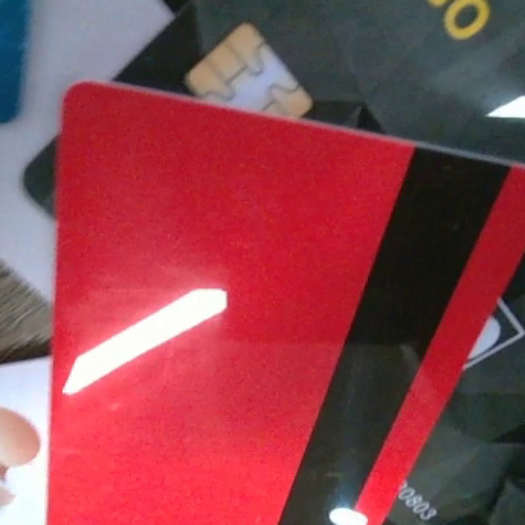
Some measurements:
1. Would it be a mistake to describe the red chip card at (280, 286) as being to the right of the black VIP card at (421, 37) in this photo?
Yes
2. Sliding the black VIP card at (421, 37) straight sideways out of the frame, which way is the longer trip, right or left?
Left
